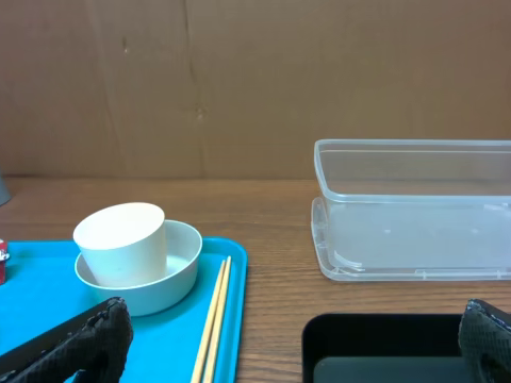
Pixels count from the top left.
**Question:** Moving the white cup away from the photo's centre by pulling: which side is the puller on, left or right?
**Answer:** left

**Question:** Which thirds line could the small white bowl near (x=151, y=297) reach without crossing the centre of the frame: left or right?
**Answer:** left

